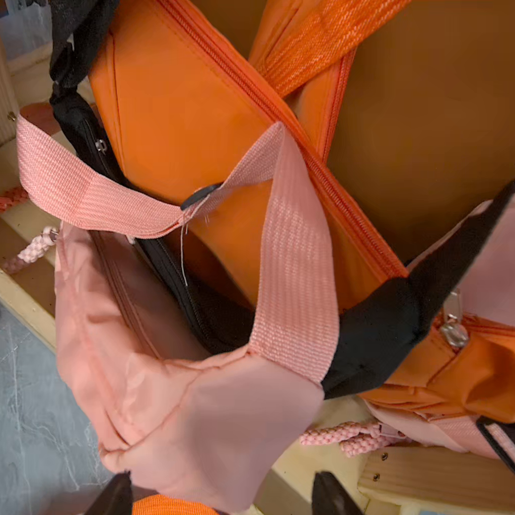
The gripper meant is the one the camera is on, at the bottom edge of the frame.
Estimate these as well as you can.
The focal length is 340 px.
**Give the horizontal offset in the image from the fingertips to the pink fabric waist bag @ 194,411.**
left by 1.2 cm

**Please estimate how far the pink fabric waist bag @ 194,411 lies ahead of the gripper tips along its pointing axis.**
3.4 cm

